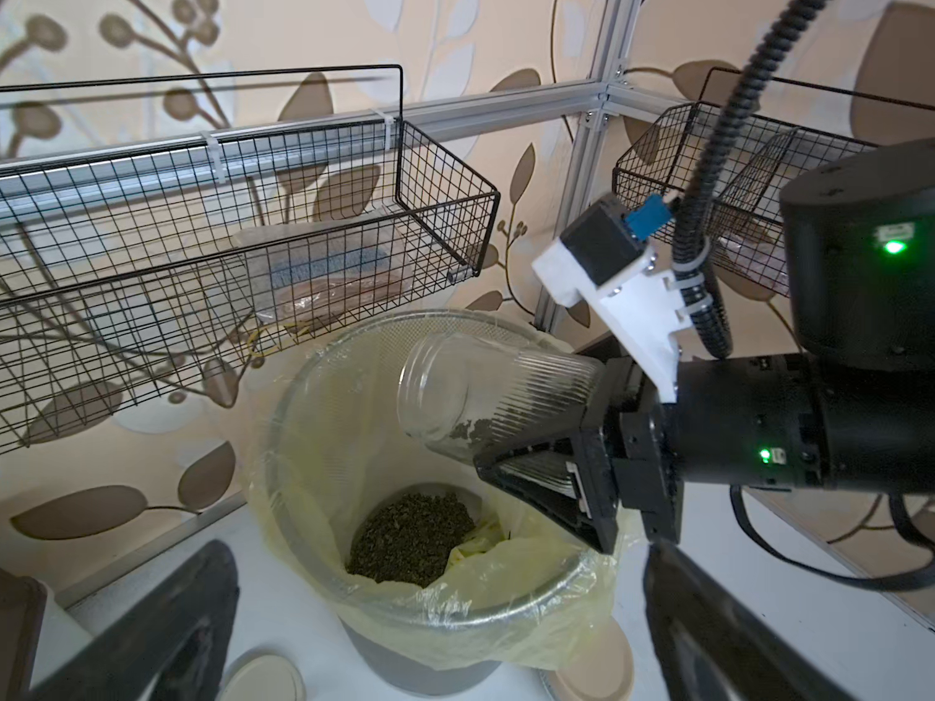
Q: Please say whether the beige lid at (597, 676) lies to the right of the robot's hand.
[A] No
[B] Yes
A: [B]
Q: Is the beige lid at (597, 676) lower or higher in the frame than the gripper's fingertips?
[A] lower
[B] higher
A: [A]
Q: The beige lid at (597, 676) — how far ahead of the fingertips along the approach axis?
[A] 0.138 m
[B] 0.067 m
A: [A]
